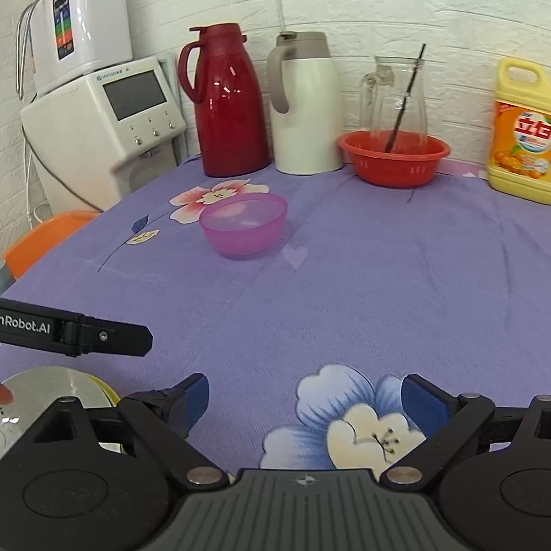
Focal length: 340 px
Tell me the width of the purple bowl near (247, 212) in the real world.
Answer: Approximately 9.4 centimeters.
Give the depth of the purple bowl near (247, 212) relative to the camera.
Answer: Approximately 41.0 centimeters.
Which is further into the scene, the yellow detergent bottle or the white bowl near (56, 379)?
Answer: The yellow detergent bottle.
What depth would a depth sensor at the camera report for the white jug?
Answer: Approximately 47.5 centimeters.
